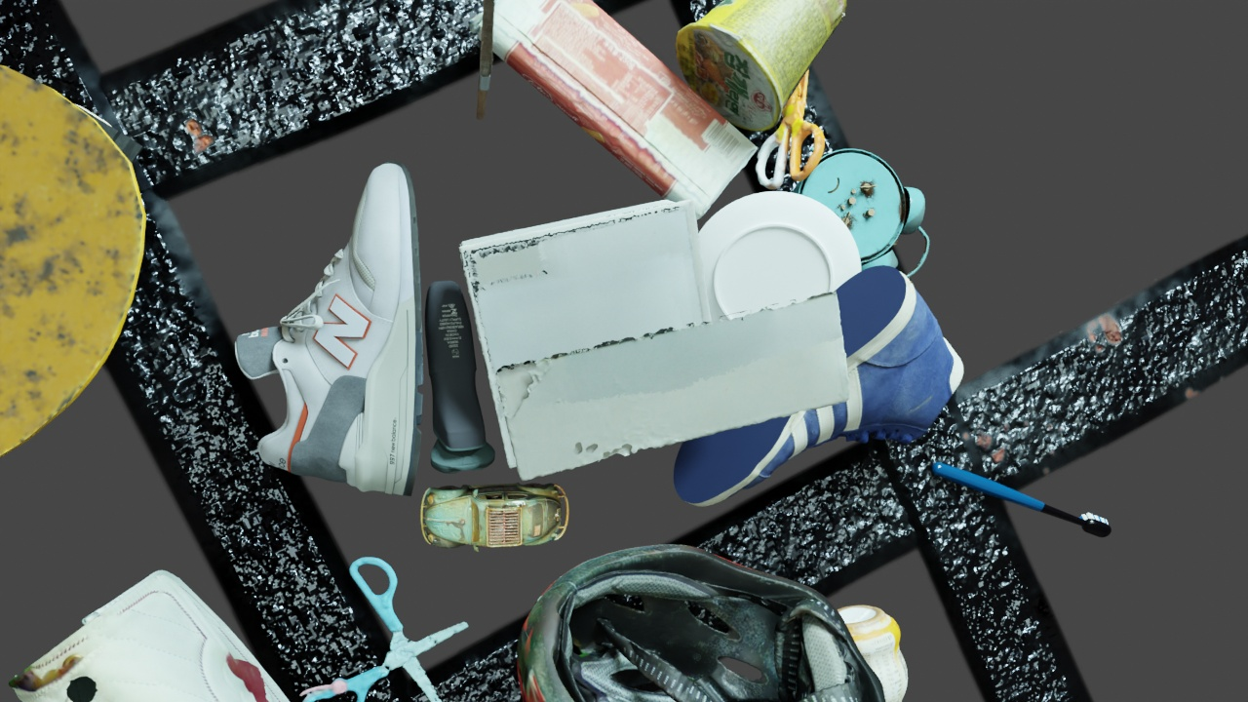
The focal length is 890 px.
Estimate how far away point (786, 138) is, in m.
0.704
